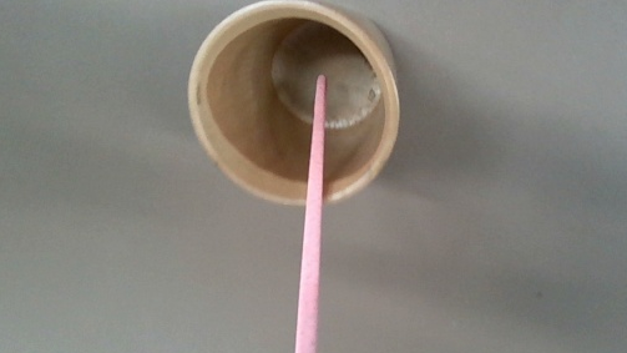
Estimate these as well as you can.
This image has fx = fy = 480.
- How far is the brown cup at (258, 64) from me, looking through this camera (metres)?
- 0.266 m
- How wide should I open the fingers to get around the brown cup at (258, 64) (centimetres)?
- 8.3 cm
